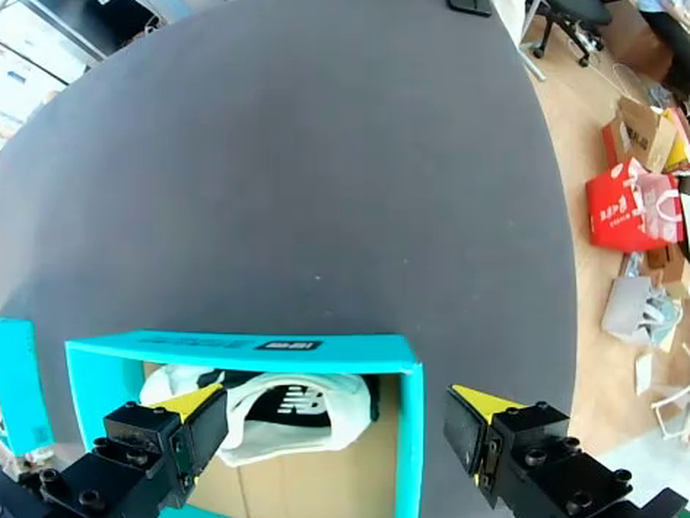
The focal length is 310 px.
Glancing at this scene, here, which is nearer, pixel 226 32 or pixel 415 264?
pixel 415 264

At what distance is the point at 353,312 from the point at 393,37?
0.406 meters

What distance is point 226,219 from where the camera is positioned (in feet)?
1.216

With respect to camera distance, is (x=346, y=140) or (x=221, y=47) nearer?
(x=346, y=140)

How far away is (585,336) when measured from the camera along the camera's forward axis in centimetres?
97.2

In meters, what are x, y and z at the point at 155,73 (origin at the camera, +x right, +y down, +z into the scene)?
(-0.358, -0.362, 0.430)

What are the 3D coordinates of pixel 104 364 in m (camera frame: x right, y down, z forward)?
(-0.304, 0.129, 0.285)

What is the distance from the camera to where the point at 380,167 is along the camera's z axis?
1.169 feet

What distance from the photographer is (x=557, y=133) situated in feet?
3.513

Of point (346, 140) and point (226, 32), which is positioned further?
point (226, 32)

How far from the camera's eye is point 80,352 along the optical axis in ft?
0.817

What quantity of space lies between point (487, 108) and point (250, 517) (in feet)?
2.175

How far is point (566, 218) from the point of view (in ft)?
1.060

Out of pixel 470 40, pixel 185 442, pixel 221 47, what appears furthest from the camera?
pixel 221 47

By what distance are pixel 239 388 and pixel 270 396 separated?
5.3 cm

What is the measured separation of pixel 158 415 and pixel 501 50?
561 millimetres

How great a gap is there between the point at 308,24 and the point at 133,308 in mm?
526

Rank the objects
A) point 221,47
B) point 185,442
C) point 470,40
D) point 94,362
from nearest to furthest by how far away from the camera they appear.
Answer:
point 185,442 → point 94,362 → point 470,40 → point 221,47

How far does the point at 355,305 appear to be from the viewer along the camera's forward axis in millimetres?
341

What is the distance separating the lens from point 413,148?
0.354 meters

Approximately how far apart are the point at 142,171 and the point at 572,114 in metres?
1.670

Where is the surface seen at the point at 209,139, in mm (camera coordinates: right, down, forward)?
(-193, -174, 390)

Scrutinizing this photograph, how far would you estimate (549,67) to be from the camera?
1.107 m
